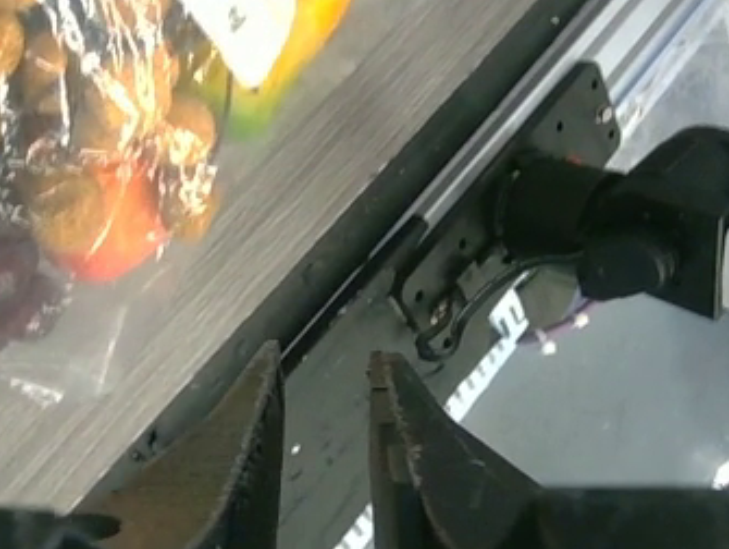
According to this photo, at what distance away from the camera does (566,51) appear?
514 millimetres

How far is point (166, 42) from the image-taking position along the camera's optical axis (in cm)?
24.3

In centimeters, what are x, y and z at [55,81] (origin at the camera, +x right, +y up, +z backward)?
(-8.5, 5.3, -23.0)

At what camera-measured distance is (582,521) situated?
0.037 m

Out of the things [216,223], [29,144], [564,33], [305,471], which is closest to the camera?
[29,144]

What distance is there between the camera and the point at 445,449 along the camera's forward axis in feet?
0.315

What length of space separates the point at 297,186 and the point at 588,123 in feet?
0.719

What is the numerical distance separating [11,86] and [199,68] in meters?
0.052

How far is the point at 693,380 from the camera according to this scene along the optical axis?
0.727 metres

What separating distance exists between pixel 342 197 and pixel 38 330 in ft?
0.616

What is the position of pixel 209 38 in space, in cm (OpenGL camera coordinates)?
(-4.6, 7.0, -25.0)

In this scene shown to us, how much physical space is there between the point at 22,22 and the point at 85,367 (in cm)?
12.2

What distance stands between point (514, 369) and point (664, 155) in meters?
0.188

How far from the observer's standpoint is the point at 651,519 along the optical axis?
3.4 cm

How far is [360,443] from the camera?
466mm

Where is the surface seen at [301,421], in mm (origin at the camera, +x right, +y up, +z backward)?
(-32, -74, -436)

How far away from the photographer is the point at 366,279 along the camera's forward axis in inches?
17.60

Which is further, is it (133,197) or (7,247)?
(133,197)

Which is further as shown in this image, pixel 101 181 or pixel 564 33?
pixel 564 33

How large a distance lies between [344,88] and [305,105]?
0.086 feet

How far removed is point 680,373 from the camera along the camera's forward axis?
708 millimetres

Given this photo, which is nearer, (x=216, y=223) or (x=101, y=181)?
(x=101, y=181)

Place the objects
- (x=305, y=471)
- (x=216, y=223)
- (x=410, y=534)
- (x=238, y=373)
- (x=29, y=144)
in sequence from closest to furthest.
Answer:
(x=410, y=534)
(x=29, y=144)
(x=216, y=223)
(x=238, y=373)
(x=305, y=471)
